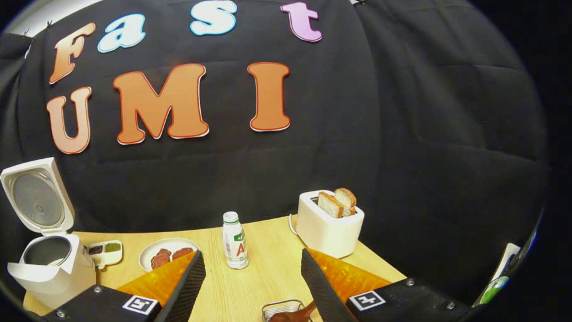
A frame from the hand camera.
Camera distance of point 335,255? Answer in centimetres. Maybe 47.0 centimetres.
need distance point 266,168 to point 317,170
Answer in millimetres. Approximately 227 millimetres.
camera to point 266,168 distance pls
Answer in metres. The camera is 0.758 metres from point 266,168.
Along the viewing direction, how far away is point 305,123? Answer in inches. It's roughly 30.8 inches from the lens.
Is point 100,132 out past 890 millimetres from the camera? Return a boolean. False
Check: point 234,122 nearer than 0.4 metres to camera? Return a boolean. False
